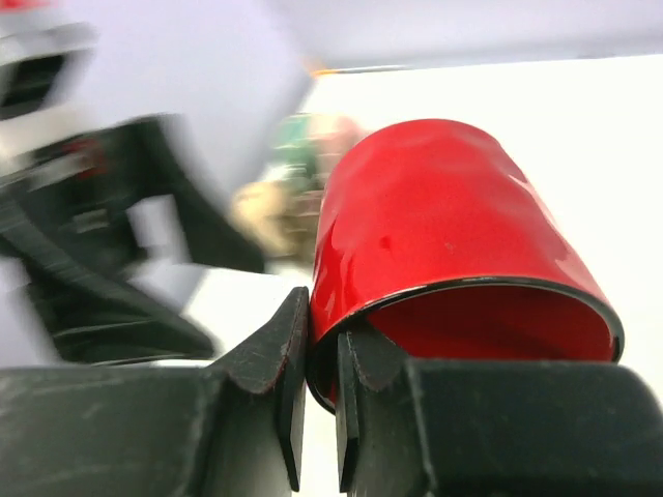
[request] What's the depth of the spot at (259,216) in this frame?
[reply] 60.1 cm.
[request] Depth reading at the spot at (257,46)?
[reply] That's 74.8 cm.
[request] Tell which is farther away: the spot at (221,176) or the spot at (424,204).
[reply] The spot at (221,176) is further away.
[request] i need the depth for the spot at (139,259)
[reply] I'd estimate 25.7 cm.
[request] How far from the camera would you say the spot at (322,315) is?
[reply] Maybe 10.9 cm.
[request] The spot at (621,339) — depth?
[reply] 10.7 cm or so.
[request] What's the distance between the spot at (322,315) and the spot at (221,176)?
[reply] roughly 70.6 cm
